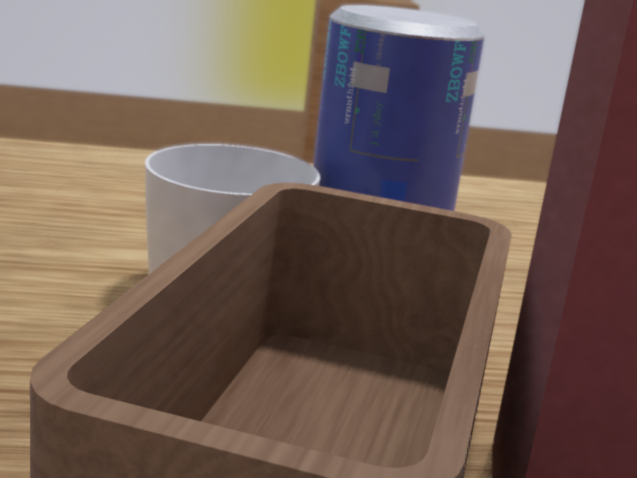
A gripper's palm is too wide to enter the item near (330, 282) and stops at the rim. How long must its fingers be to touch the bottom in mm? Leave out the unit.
58
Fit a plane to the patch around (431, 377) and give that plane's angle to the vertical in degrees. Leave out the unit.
90
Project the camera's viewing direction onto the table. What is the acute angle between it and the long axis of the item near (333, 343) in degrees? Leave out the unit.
13
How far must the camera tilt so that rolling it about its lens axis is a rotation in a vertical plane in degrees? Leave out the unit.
20
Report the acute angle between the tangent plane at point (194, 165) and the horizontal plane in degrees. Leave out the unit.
87
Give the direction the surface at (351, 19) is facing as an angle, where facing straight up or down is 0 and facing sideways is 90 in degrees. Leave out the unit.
45
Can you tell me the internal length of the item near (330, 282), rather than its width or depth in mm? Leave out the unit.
156
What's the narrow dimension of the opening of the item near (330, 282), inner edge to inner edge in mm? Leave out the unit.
74
